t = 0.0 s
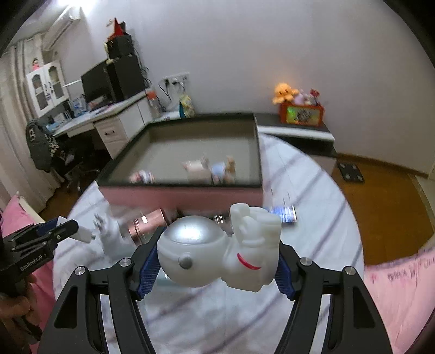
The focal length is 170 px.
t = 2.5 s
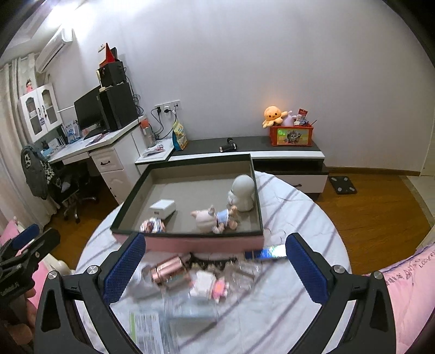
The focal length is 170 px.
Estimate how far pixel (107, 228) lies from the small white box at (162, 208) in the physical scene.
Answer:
17.7 cm
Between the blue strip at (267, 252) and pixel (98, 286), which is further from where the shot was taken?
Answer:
the blue strip at (267, 252)
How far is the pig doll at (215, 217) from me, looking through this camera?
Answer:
29.0 cm
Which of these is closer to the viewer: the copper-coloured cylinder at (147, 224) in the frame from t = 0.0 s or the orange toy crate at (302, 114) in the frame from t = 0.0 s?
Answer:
the copper-coloured cylinder
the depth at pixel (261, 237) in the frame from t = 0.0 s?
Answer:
7.8 cm
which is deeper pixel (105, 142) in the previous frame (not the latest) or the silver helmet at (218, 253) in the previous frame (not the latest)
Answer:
pixel (105, 142) in the previous frame (not the latest)
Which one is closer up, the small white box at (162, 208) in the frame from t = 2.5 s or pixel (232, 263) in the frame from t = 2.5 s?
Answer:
pixel (232, 263) in the frame from t = 2.5 s
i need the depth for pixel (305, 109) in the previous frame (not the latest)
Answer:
96.9 cm
